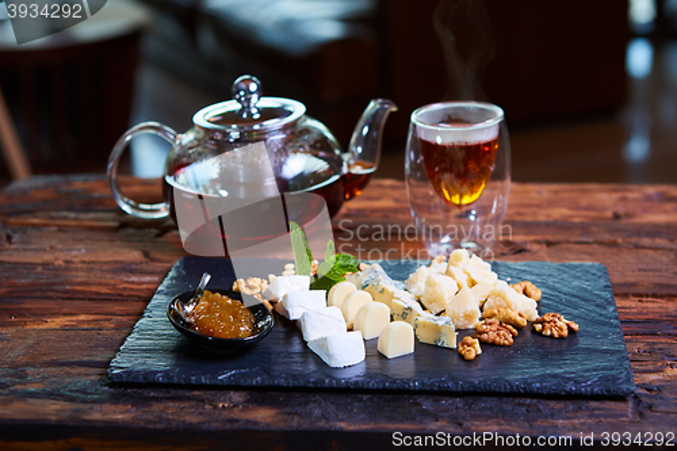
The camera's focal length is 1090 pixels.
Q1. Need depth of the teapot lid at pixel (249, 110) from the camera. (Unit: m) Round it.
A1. 0.85 meters

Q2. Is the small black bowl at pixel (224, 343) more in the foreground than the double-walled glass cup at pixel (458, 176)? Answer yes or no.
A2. yes

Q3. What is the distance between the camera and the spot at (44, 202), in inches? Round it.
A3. 39 inches

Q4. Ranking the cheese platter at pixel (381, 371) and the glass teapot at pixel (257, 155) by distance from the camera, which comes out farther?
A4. the glass teapot

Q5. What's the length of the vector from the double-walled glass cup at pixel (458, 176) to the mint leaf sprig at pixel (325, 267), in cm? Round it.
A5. 14 centimeters

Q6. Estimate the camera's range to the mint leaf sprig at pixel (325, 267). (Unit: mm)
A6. 780 millimeters

